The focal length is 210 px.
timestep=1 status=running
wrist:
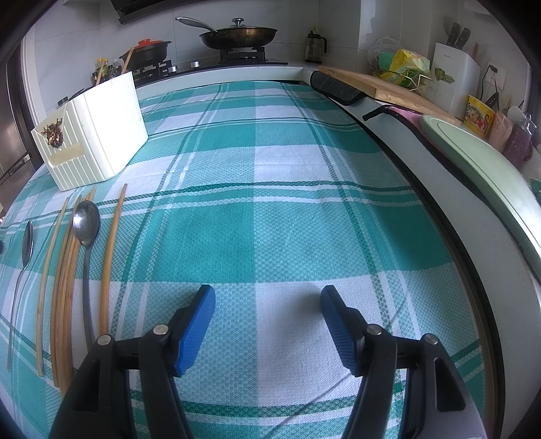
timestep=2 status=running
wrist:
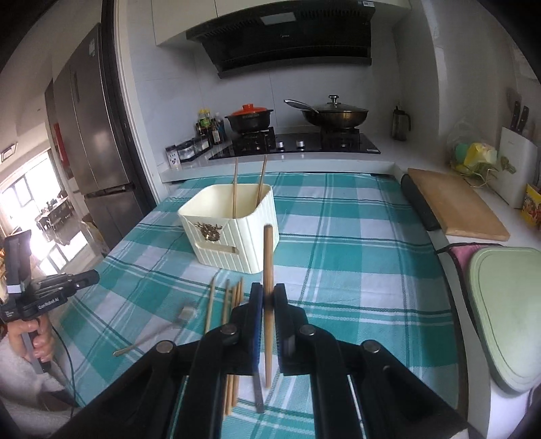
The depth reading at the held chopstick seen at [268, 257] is 14 centimetres.
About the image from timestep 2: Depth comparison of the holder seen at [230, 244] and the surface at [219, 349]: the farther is the holder seen at [230, 244].
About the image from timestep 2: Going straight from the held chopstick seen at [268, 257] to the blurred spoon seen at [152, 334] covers 31 centimetres.
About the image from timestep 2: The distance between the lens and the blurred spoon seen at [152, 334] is 30 centimetres.
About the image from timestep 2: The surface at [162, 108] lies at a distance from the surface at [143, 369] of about 118 centimetres.
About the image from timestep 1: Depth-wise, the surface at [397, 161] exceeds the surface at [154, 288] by 9 centimetres.
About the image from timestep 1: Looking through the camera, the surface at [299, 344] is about 10 centimetres away.
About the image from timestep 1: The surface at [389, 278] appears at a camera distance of 13 centimetres.
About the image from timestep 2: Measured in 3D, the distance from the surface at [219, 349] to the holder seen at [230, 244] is 29 centimetres.
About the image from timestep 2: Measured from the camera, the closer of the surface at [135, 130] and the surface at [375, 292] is the surface at [375, 292].
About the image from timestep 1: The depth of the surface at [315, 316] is 11 centimetres.
